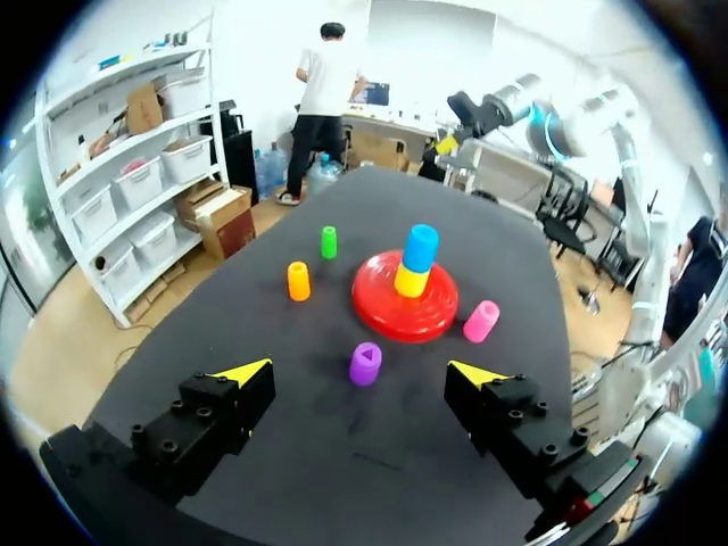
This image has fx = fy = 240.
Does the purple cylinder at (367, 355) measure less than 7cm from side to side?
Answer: Yes
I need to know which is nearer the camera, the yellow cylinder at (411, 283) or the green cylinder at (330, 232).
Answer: yellow cylinder
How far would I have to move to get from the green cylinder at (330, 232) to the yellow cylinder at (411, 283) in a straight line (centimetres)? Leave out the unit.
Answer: 17.8
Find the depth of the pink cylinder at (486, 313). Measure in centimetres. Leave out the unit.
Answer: 33.5
